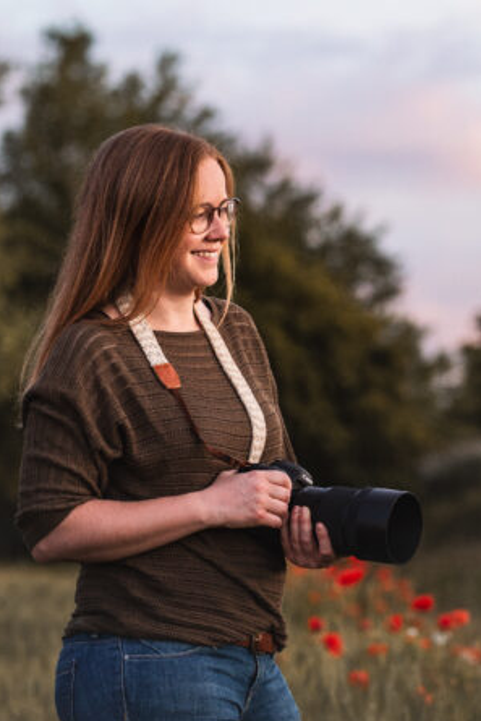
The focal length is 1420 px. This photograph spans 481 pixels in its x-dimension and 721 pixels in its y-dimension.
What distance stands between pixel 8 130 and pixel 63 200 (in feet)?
8.23

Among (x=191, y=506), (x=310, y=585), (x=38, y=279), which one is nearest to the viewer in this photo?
(x=191, y=506)

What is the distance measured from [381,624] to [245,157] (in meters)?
30.7

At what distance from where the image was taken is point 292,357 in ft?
95.1

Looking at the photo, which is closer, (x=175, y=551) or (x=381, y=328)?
(x=175, y=551)

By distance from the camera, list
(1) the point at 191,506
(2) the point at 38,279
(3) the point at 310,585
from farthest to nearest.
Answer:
(2) the point at 38,279 > (3) the point at 310,585 > (1) the point at 191,506

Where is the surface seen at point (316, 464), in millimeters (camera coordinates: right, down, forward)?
(1624, 2206, 30363)

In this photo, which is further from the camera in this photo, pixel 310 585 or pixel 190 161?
pixel 310 585

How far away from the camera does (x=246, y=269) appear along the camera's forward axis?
29.6 meters

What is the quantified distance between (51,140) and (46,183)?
108 cm

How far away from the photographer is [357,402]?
99.6 ft

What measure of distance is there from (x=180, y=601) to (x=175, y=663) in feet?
0.39

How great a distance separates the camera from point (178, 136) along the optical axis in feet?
9.58

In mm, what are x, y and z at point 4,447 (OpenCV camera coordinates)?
(-4600, 1698, 27886)

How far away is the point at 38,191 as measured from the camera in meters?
32.4

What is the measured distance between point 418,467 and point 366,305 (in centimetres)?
1074

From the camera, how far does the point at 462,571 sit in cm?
1834

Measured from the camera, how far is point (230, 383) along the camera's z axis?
305 cm

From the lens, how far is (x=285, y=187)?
4174 centimetres

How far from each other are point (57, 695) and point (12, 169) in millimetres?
30746

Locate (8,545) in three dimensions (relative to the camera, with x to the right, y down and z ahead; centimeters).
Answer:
(-463, 369, 2870)

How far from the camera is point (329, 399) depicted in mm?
30586

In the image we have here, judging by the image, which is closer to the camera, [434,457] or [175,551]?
[175,551]
